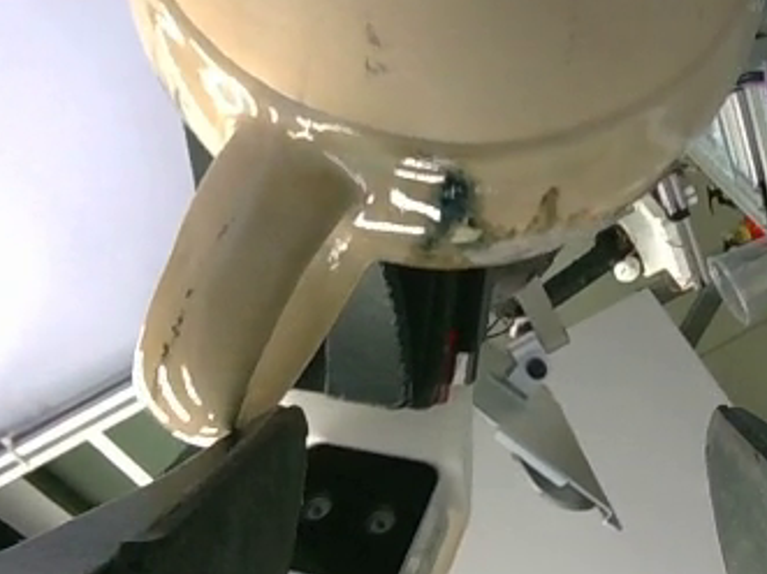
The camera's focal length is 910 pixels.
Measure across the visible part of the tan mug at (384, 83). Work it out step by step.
Actual size ≈ 8.0 cm
Edges: (163, 83), (728, 83)
Size in the image = 728 - 163 = 565 px
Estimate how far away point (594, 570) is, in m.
2.360
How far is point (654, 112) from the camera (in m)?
0.122
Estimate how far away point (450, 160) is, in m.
0.115
